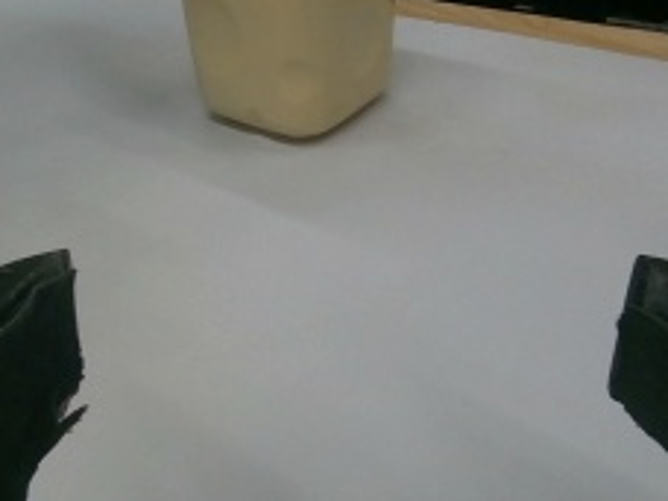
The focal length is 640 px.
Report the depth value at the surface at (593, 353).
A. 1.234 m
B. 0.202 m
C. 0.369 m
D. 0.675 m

B

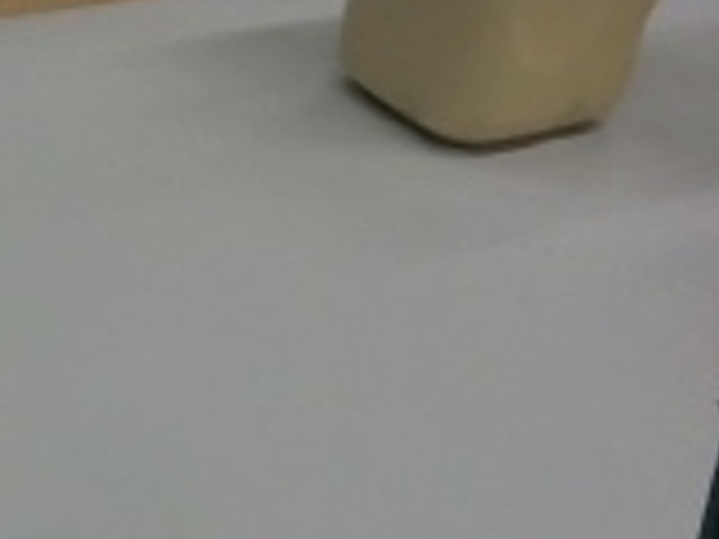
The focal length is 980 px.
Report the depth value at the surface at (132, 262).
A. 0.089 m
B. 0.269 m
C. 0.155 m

B

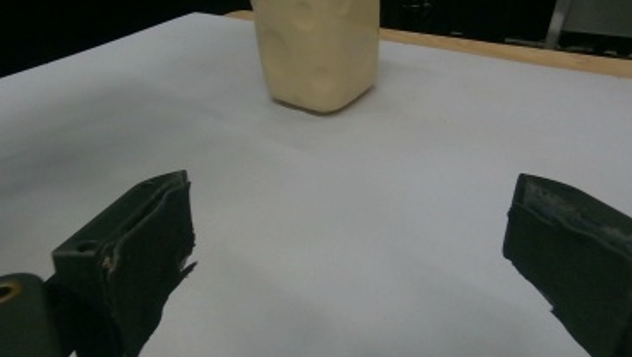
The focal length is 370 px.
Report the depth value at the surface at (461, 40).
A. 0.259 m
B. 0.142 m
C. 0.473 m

C

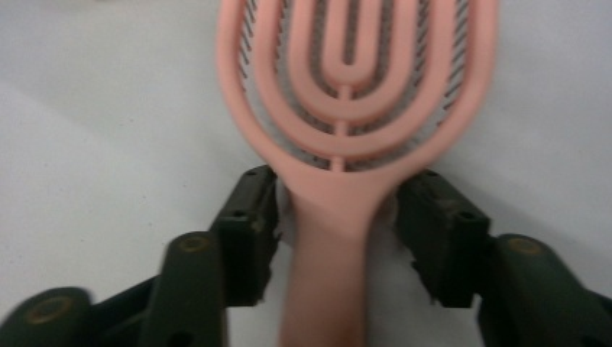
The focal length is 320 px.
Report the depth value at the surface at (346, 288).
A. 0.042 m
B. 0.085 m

B

